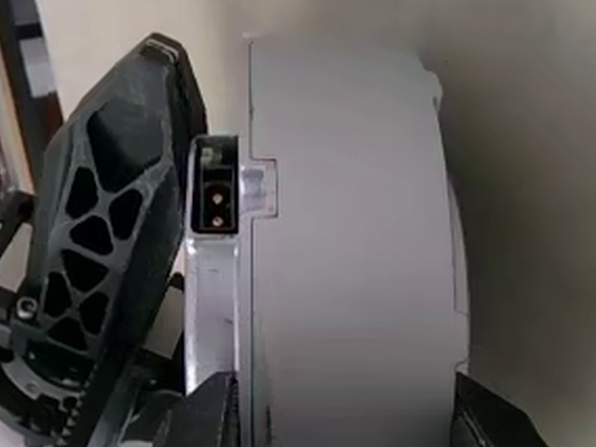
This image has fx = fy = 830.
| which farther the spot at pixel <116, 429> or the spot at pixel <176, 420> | the spot at pixel <116, 429> |
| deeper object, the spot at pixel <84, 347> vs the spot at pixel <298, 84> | the spot at pixel <84, 347> |
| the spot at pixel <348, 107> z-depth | 10 centimeters |
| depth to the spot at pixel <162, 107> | 13 centimeters |
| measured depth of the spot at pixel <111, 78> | 13 centimeters |
